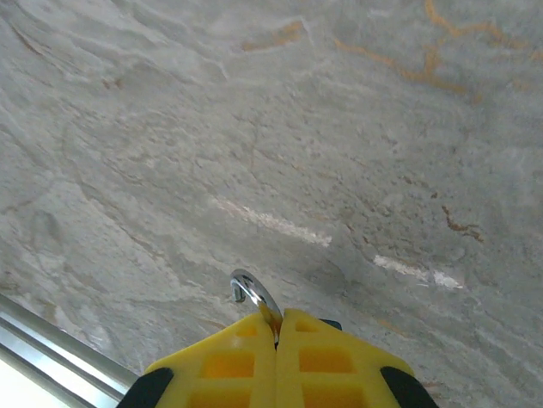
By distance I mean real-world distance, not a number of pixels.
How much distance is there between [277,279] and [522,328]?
0.086 m

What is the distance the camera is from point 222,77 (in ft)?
0.416

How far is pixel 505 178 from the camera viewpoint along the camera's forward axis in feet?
0.319

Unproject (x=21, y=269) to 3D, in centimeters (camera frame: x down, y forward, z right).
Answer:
(4.5, 22.6, -17.0)

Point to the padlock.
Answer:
(252,291)

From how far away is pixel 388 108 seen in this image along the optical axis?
0.106m

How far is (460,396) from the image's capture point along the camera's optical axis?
12.0 cm

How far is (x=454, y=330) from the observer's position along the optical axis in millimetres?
116

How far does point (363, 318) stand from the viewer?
12.9 centimetres

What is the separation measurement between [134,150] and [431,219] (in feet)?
0.422

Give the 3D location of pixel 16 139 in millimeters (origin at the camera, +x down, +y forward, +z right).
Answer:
(-37, 191, -146)

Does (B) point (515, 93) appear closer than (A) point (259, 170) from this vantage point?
Yes

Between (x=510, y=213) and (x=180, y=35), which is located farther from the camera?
(x=180, y=35)

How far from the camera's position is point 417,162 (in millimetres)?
107

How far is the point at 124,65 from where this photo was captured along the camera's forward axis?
0.145 metres

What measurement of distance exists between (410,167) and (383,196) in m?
0.013

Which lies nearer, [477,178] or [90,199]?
[477,178]

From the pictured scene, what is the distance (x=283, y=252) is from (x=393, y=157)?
2.23 inches
